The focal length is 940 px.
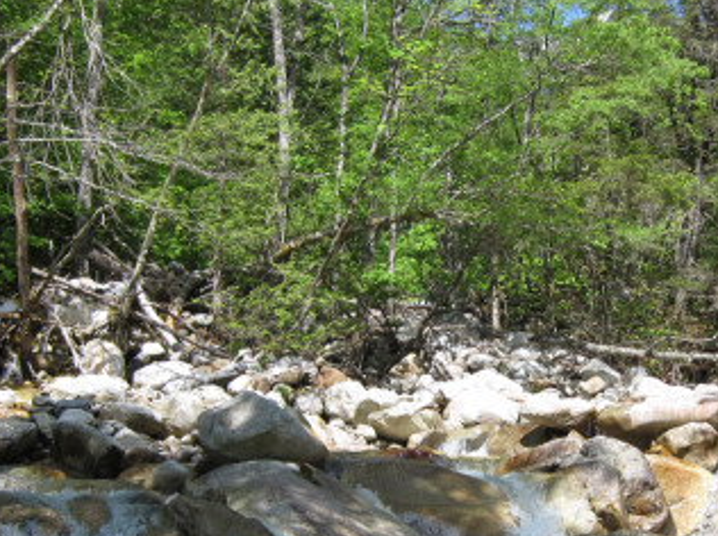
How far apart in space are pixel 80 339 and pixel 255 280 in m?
2.48

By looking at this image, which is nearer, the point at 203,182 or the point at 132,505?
the point at 132,505

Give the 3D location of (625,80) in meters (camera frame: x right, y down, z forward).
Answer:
(3.87, -2.72, 13.57)

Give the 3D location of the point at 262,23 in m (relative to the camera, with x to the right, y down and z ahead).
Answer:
(-1.73, -4.49, 18.32)

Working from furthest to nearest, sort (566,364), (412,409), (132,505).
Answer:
(566,364), (412,409), (132,505)

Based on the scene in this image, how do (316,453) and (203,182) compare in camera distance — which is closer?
(316,453)

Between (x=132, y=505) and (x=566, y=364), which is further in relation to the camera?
(x=566, y=364)

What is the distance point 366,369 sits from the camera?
13.5m

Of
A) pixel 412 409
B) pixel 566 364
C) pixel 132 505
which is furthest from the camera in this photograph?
pixel 566 364

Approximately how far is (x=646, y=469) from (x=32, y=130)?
8.51 metres

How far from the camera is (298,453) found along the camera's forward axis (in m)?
8.15

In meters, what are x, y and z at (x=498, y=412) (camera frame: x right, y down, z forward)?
(1.68, 1.74, 11.18)

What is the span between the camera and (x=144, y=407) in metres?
9.78

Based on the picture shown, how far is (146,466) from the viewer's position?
8.05m

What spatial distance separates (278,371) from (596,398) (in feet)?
13.7

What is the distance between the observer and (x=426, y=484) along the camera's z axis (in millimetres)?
8101

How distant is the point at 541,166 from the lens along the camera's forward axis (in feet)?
48.7

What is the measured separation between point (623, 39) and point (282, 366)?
674cm

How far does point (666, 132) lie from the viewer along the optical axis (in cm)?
1516

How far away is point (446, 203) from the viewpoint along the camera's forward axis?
41.6ft

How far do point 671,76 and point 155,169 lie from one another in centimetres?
760

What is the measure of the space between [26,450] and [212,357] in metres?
4.74

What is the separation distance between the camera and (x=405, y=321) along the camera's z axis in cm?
1511
